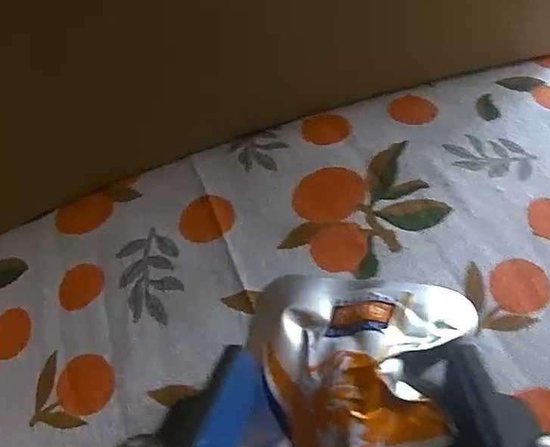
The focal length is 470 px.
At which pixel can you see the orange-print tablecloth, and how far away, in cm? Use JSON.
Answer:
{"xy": [129, 267], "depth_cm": 15.5}

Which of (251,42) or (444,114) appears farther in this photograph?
(444,114)

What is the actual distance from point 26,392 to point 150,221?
76mm

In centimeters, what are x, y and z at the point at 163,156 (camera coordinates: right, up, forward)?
(-4.5, 2.6, 18.0)

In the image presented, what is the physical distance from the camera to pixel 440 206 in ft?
0.501

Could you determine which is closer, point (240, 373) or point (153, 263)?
point (240, 373)

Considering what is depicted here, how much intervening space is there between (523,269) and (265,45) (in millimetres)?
116

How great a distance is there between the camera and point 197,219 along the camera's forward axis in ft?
0.539

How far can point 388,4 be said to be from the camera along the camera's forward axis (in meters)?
0.156

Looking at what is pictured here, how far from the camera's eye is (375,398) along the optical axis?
0.093m

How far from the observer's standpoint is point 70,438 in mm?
119

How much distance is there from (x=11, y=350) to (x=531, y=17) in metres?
0.257

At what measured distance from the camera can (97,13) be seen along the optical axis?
0.125m

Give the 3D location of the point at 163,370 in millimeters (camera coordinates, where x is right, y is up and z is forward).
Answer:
(-34, -43, 130)

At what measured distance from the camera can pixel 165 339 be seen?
136 mm

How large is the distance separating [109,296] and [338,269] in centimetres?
7.7

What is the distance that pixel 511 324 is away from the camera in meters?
0.122

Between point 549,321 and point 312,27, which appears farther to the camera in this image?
point 312,27
